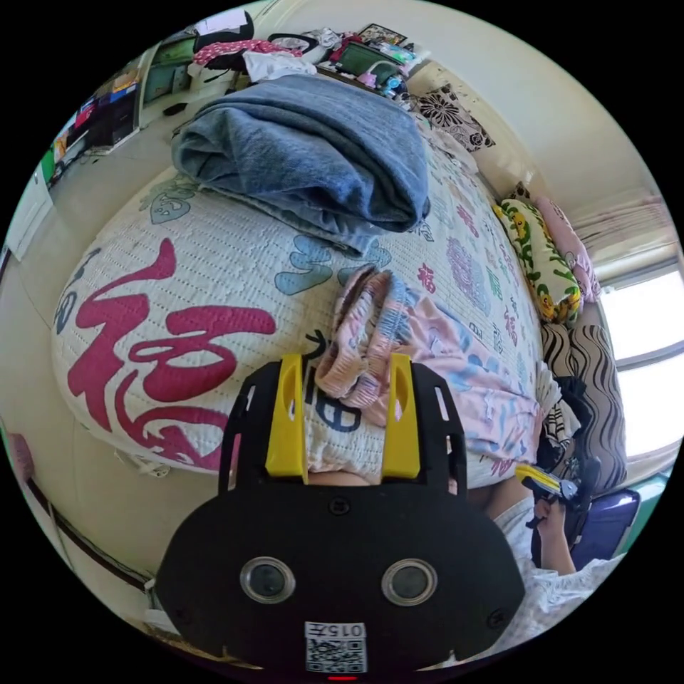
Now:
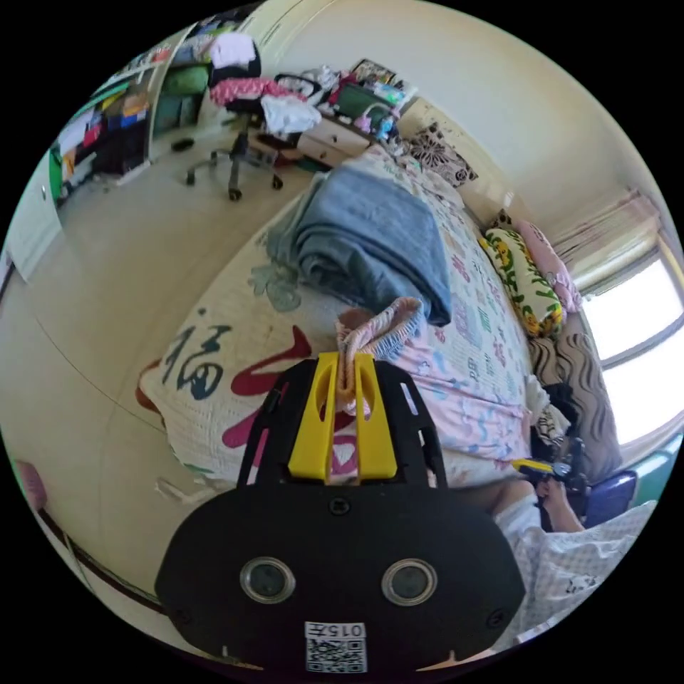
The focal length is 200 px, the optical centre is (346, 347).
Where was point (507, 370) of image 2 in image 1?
[518, 351]
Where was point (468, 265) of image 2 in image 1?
[478, 222]
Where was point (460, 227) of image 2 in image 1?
[472, 188]
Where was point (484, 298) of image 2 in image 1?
[496, 261]
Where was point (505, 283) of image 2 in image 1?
[520, 257]
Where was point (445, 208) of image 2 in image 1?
[455, 167]
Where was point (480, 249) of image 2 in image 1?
[494, 215]
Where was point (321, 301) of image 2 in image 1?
[222, 209]
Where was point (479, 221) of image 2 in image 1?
[495, 192]
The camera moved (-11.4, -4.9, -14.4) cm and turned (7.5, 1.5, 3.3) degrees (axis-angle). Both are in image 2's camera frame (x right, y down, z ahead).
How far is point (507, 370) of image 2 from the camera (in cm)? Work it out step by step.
Match in image 1: (518, 351)
Lens distortion: too large to triangulate
Depth ≈ 69.8 cm
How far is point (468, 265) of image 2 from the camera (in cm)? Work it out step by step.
Match in image 1: (478, 222)
Lens distortion: too large to triangulate
Depth ≈ 83.4 cm
